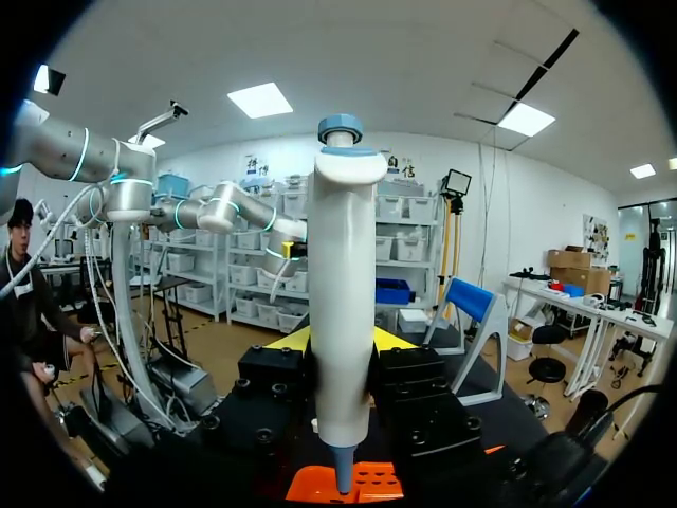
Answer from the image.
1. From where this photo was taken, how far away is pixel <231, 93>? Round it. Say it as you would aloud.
one hundred seventy-three centimetres
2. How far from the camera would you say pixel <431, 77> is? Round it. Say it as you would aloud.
one hundred forty-seven centimetres
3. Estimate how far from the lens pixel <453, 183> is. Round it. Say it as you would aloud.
one hundred seventy-nine centimetres
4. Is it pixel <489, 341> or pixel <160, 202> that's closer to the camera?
pixel <160, 202>
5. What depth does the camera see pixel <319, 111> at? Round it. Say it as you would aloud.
two hundred thirty centimetres
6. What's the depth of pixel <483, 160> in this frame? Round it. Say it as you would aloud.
two hundred forty-nine centimetres
